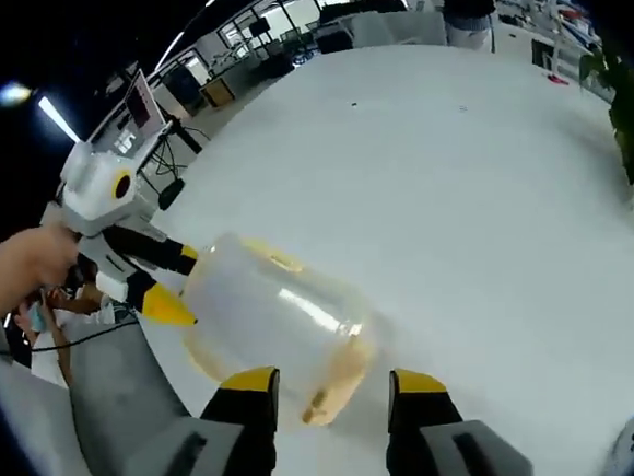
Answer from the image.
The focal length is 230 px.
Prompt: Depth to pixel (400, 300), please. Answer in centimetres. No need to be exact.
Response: 19

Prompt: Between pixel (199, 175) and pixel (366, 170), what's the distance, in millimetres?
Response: 446

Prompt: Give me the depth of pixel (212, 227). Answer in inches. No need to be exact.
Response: 15

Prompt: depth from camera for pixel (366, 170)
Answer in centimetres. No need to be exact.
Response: 29

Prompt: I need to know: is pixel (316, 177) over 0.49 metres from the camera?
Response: No

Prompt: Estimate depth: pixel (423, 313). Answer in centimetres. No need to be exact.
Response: 17

